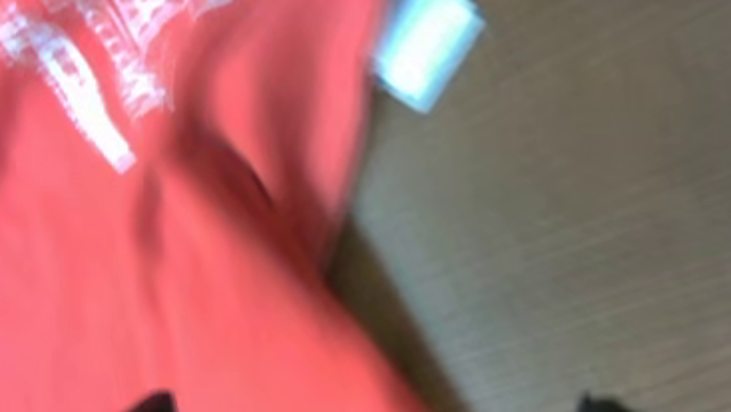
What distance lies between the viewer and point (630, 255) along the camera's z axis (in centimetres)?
18.1

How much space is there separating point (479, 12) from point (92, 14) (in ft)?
0.475

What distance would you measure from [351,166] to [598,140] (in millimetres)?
77

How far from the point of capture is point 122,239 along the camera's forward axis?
0.250 meters

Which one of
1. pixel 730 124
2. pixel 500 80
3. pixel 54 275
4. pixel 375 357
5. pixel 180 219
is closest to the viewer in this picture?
pixel 730 124

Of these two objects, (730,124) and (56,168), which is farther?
(56,168)

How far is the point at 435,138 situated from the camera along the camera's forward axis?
19.8 cm

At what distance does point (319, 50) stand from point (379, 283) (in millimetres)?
78

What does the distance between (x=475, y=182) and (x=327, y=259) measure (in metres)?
0.057

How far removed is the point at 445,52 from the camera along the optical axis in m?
0.193

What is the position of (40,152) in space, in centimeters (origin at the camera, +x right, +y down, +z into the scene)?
(-12.8, -2.1, 25.9)

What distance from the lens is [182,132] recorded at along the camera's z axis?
232 millimetres

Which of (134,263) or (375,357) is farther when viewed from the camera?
(134,263)

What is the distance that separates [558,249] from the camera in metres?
0.189

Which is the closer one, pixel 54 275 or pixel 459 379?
pixel 459 379

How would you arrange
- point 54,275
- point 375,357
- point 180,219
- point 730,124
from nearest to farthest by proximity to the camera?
point 730,124 < point 375,357 < point 180,219 < point 54,275

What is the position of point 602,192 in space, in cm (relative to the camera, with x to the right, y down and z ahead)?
(6.8, -0.4, 18.2)

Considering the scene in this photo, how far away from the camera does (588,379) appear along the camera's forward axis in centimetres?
19.1

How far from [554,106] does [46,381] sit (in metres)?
0.233

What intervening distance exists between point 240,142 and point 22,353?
0.468 ft

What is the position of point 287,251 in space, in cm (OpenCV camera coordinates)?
(-2.6, 1.6, 22.3)

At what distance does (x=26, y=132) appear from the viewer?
26.0cm

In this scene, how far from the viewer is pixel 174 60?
228 mm
